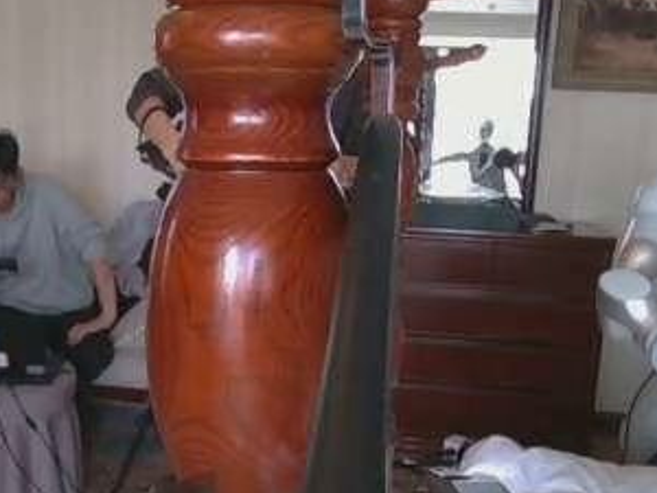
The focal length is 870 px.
Prompt: What's the z-distance of the red wooden coat stand near x=252, y=204 from the camera? I need it in centimetres.
Response: Around 30 centimetres.

Prompt: Is the surface at x=73, y=27 further away from the camera than the surface at x=106, y=331?
Response: Yep.

Prompt: Of the surface at x=101, y=303 and the surface at x=285, y=292, which one is farther from the camera?
Response: The surface at x=101, y=303.

